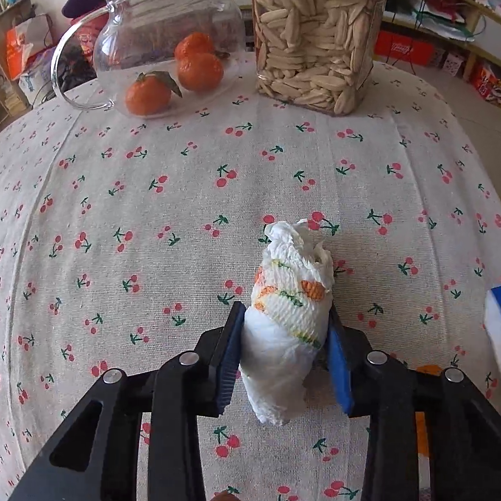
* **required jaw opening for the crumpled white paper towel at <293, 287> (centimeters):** 3
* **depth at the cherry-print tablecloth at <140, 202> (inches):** 6
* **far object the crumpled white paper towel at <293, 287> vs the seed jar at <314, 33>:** seed jar
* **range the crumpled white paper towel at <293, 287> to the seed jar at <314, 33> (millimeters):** 161
